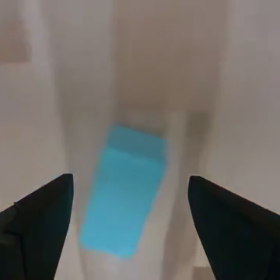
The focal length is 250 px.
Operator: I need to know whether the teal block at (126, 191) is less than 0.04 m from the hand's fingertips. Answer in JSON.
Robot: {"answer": true}
